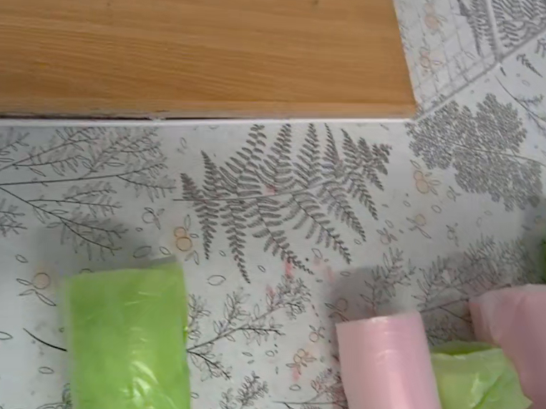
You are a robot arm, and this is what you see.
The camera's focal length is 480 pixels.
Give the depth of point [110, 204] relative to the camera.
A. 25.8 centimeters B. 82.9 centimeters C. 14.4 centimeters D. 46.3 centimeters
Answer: A
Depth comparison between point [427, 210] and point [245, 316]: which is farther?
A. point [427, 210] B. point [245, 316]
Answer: A
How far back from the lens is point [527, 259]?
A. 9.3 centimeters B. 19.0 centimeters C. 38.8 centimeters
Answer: C
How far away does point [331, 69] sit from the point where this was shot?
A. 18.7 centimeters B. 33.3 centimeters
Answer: B
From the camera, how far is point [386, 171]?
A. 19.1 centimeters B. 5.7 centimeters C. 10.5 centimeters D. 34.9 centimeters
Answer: D
